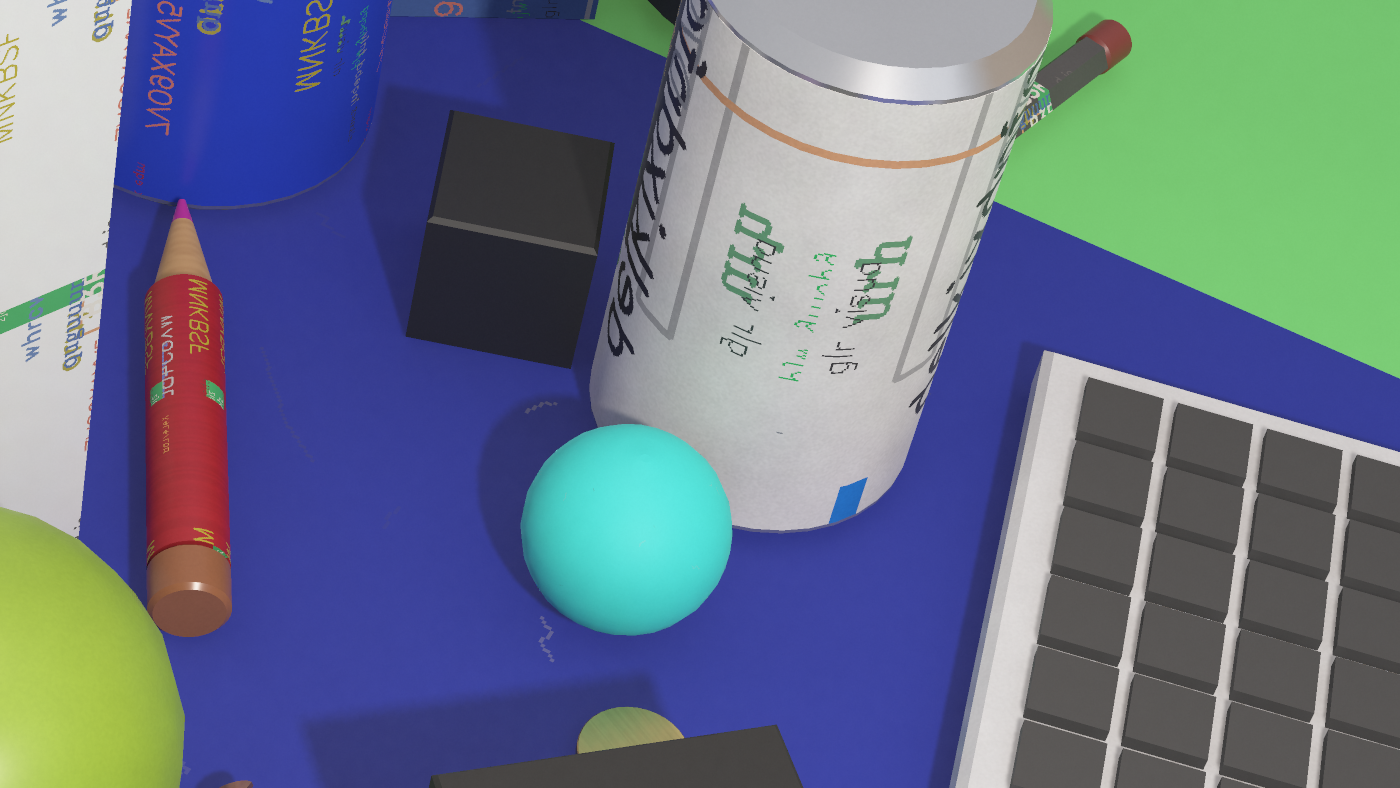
From where the picture was taken, the surface at (265,197) is about 0.727 metres away.
The depth of the cube at (511,239) is 0.693 metres.
The ball at (626,529) and the cube at (511,239) are 0.078 metres apart.
